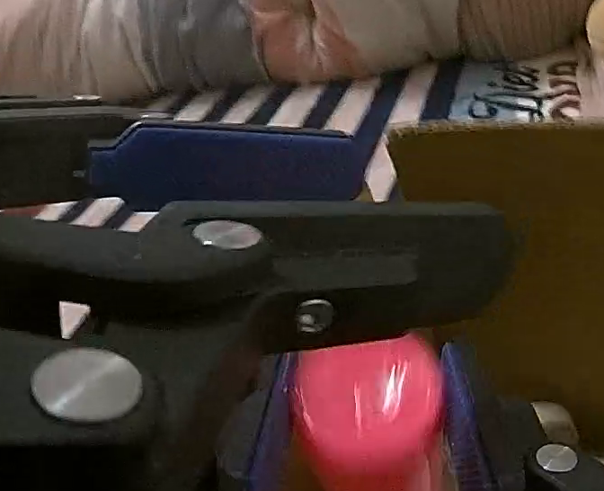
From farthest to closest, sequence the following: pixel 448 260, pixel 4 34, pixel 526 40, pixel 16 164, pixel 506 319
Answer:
pixel 4 34 → pixel 526 40 → pixel 506 319 → pixel 16 164 → pixel 448 260

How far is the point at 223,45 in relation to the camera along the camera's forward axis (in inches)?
25.56

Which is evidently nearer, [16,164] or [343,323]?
[343,323]

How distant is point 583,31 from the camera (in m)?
0.588

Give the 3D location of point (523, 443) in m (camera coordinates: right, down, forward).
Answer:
(0.036, 0.033, 0.082)

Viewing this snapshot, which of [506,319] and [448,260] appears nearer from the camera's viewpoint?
[448,260]

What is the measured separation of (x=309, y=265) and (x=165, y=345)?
2.4 centimetres

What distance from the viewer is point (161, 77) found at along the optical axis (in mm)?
703

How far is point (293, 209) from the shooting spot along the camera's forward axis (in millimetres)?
72

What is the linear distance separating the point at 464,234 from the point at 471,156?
98 millimetres

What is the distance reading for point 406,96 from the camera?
604mm

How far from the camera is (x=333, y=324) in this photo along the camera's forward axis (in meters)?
0.067

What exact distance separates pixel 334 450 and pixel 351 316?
0.045 m

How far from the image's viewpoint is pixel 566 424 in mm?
222

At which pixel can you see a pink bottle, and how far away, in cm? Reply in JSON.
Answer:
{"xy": [368, 438], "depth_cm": 10.0}

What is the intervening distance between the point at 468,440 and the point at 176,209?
2.42 inches

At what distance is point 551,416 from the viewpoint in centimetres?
22.1

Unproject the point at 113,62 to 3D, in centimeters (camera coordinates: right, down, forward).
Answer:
(-25.7, -24.0, 68.5)
